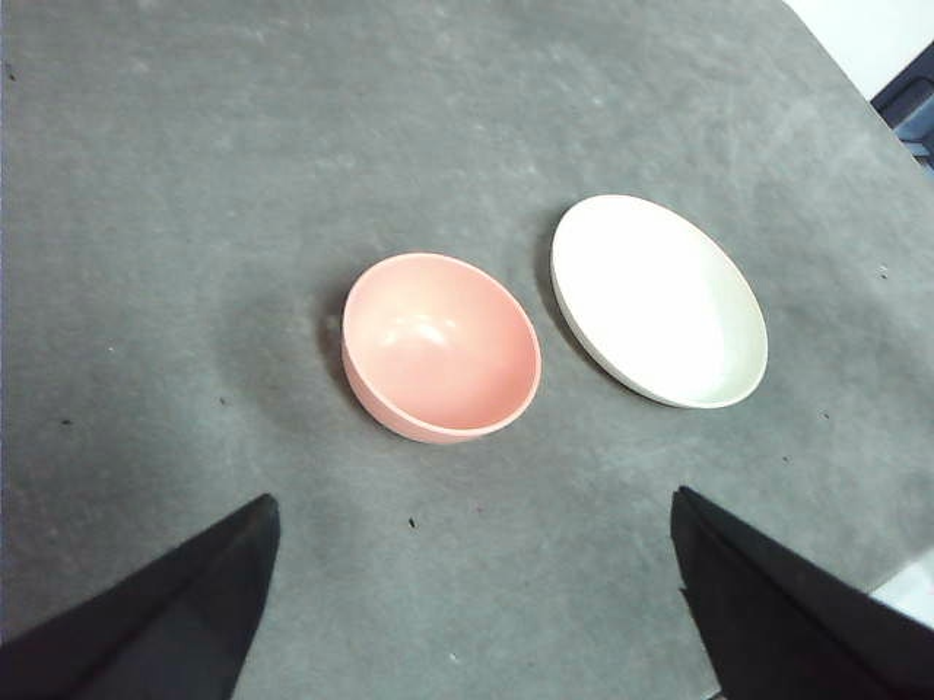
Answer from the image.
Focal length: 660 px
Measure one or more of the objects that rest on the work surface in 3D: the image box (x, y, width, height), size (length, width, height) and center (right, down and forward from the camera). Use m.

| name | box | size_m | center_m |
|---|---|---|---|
| pink bowl | [343, 252, 198, 191] | [0.124, 0.115, 0.056] | [-0.022, 0.005, 0.400] |

